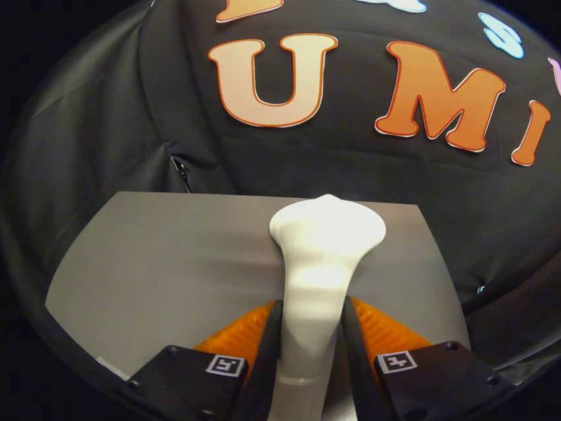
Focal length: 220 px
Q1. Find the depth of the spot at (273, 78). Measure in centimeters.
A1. Approximately 50.2 centimeters.

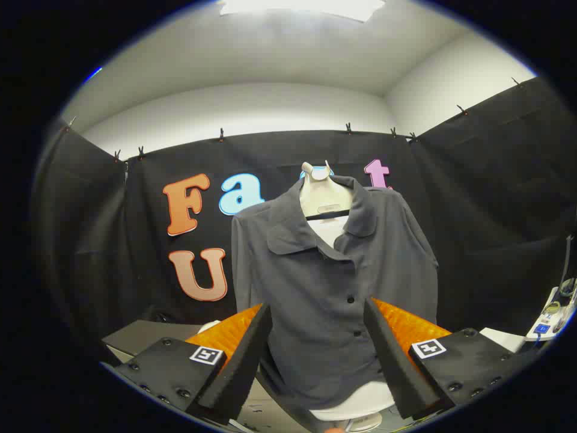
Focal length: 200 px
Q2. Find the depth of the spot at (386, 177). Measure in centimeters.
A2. Approximately 114.4 centimeters.

